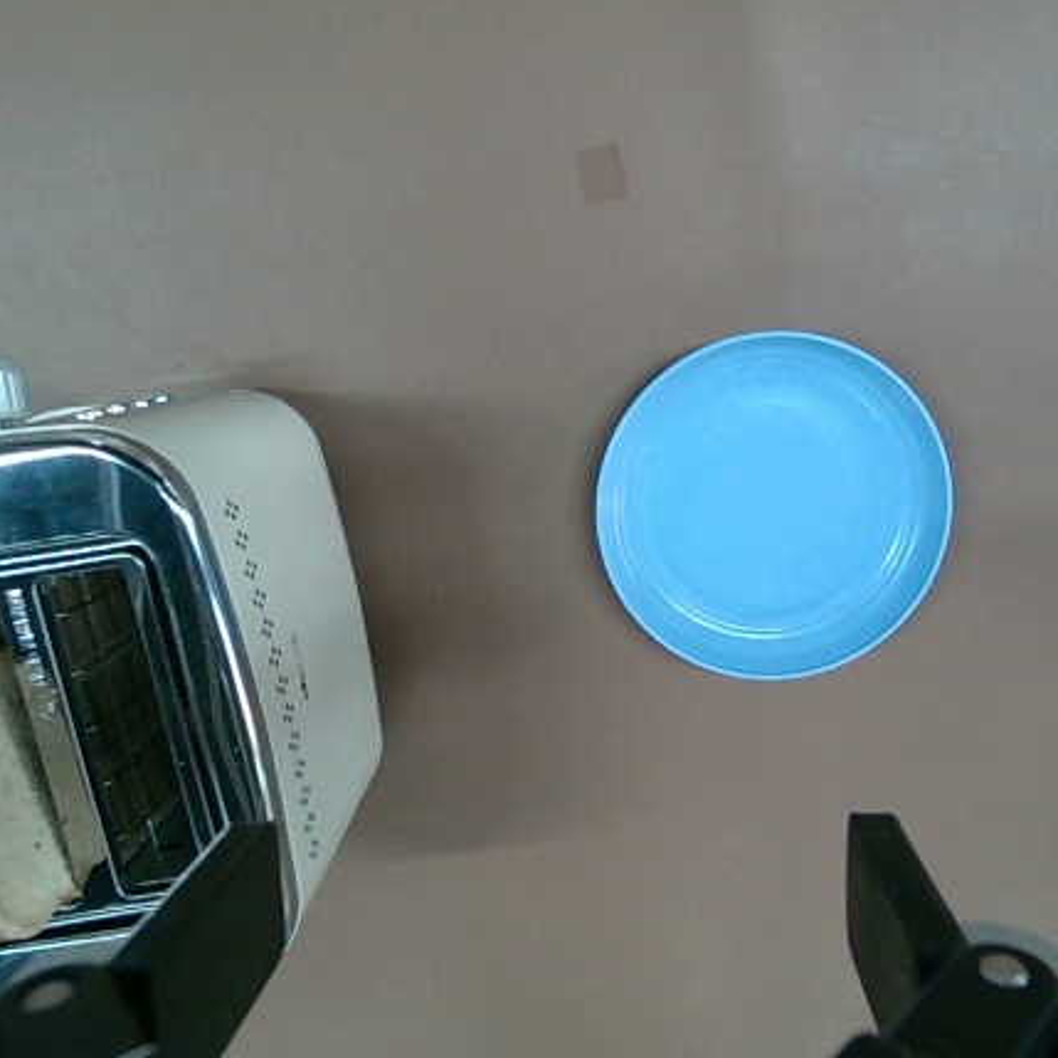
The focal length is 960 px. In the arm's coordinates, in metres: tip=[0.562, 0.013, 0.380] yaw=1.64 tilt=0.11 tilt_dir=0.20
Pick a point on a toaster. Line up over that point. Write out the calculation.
Toaster: at (144, 546)
Where the gripper would land: (602, 457)
Gap right in the picture ~ -0.172 m
Gap up in the picture ~ -0.001 m
Picture right, in the arm's axes = (cos(yaw), sin(yaw)) = (cos(1.64), sin(1.64)) = (-0.069, 0.998)
Picture up, in the arm's axes = (-sin(yaw), cos(yaw)) = (-0.998, -0.069)
Move = gap right * picture right + gap up * picture up = -0.172 * (-0.069, 0.998) + (-0.001) * (-0.998, -0.069) = (0.013, -0.172) m
New position = tip + move = (0.562, 0.013) + (0.013, -0.172) = (0.575, -0.159) m
Distance to move = sqrt(0.013**2 + (-0.172)**2) = 0.172 m
Lined up before the move (within 0.02 m)? 0.172 >= 0.02, so no
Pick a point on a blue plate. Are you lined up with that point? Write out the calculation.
Blue plate: at (775, 492)
Where the gripper would land: (602, 457)
Gap right in the picture ~ 0.098 m
Gap up in the picture ~ -0.024 m
Picture right, in the arm's axes = (cos(yaw), sin(yaw)) = (cos(1.64), sin(1.64)) = (-0.069, 0.998)
Picture up, in the arm's axes = (-sin(yaw), cos(yaw)) = (-0.998, -0.069)
Move = gap right * picture right + gap up * picture up = 0.098 * (-0.069, 0.998) + (-0.024) * (-0.998, -0.069) = (0.017, 0.099) m
New position = tip + move = (0.562, 0.013) + (0.017, 0.099) = (0.579, 0.112) m
Distance to move = sqrt(0.017**2 + 0.099**2) = 0.100 m
Lined up (within 0.02 m)? 0.100 >= 0.02, so no
